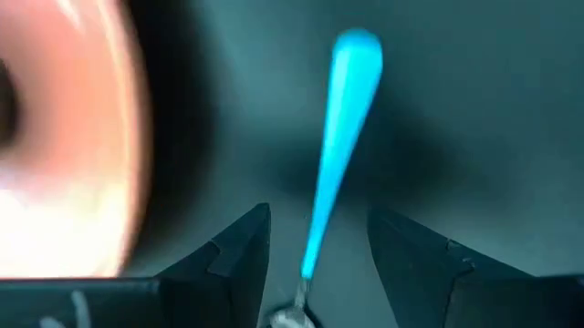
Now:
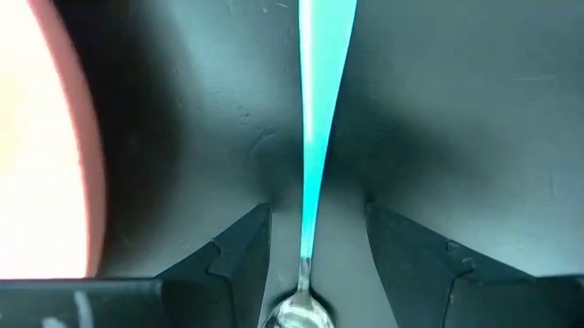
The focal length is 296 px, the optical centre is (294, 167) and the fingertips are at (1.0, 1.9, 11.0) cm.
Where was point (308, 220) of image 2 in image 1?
[315, 237]
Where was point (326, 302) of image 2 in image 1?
[317, 320]
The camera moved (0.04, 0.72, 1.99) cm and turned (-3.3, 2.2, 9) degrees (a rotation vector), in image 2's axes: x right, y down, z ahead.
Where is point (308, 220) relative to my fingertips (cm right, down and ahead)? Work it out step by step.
In image 1: (315, 237)
Lens distortion: small
Without the rotation = (315, 237) rotated by (3.3, -2.2, -9) degrees = (313, 216)
Parallax in x = 313 - 308 = 5 px, too small to triangulate
Depth ≈ 11.5 cm
Right of the camera = (x - centre x) · depth / focal length = (308 - 294) · 11.5 / 296 = 0.5 cm
Down from the camera = (y - centre y) · depth / focal length = (220 - 167) · 11.5 / 296 = 2.1 cm
Offset = (right, down, depth) - fingertips = (0.5, 2.1, 11.5) - (1.0, 1.9, 11.0) = (-0.5, 0.2, 0.5) cm
Between the fingers? yes
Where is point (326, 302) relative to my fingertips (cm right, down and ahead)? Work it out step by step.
In image 1: (317, 320)
Lens distortion: small
Without the rotation = (317, 320) rotated by (3.3, -2.2, -9) degrees = (327, 294)
Parallax in y = 294 - 302 = -8 px, too small to triangulate
Depth ≈ 13.3 cm
Right of the camera = (x - centre x) · depth / focal length = (326 - 294) · 13.3 / 296 = 1.4 cm
Down from the camera = (y - centre y) · depth / focal length = (302 - 167) · 13.3 / 296 = 6.1 cm
Offset = (right, down, depth) - fingertips = (1.4, 6.1, 13.3) - (1.0, 1.9, 11.0) = (0.4, 4.2, 2.3) cm
Between the fingers? no
